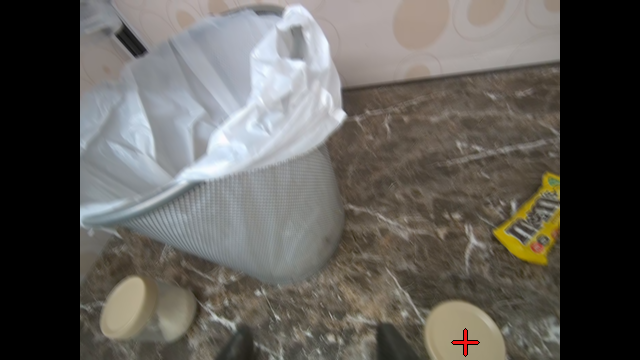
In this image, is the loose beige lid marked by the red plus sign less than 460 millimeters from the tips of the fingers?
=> Yes
